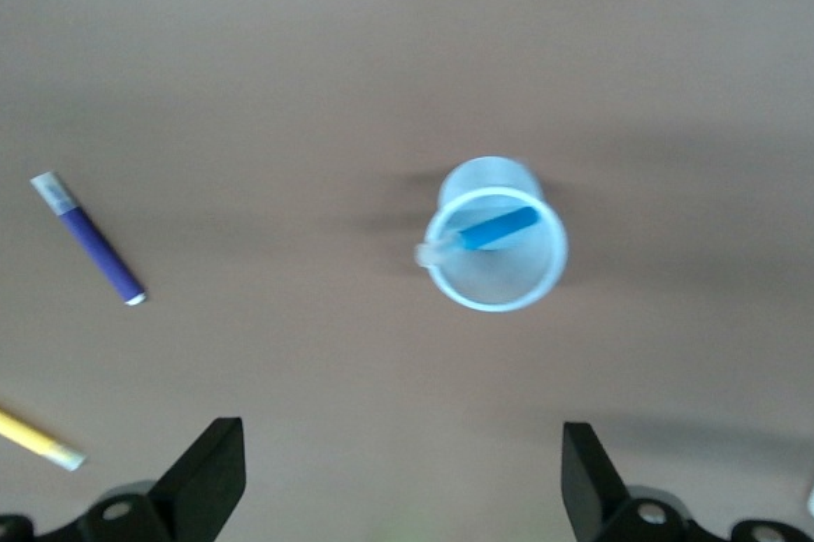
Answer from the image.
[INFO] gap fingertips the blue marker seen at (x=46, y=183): 44 centimetres.
